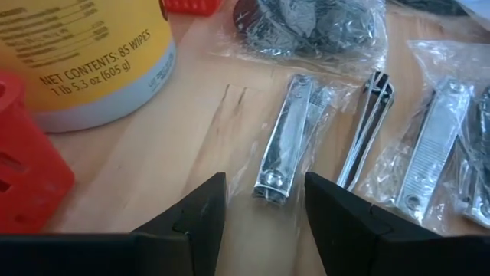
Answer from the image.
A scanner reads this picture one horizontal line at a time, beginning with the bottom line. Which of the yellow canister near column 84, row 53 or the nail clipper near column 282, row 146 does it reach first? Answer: the nail clipper
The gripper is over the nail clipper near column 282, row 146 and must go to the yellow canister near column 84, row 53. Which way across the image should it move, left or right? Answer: left
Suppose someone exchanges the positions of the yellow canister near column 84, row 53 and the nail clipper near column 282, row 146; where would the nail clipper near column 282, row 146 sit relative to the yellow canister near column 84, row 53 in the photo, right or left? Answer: left
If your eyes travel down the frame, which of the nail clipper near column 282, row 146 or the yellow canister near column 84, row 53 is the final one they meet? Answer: the nail clipper
